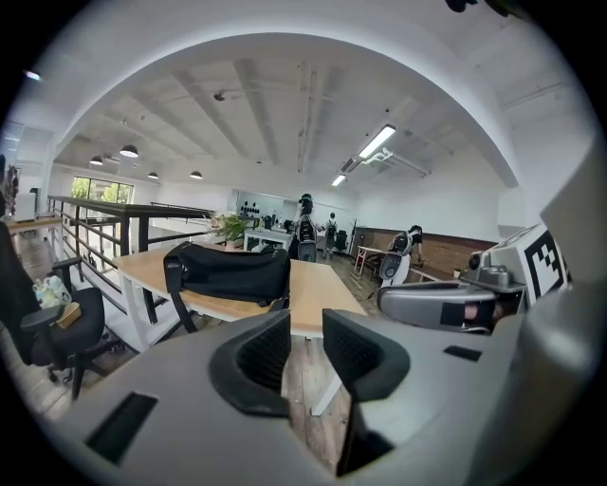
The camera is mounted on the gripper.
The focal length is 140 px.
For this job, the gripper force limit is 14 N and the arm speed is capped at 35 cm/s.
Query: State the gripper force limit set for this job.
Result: 14 N
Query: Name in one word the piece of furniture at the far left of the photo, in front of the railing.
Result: Chair
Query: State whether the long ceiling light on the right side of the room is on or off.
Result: It is on
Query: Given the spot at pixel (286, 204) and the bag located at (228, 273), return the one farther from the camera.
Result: The spot at pixel (286, 204)
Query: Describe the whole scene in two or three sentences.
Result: A wide fisheye view shows a bright, open workspace with white walls, a beamed white ceiling and a wood-look floor. A black bag rests on a light wooden table beyond the gripper's dark fingers, with a black office chair and a dark railing to the left. Robot-like machines, more desks and a green plant are visible further back.
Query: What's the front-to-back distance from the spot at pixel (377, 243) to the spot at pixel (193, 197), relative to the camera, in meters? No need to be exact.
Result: Approximately 0.8 m
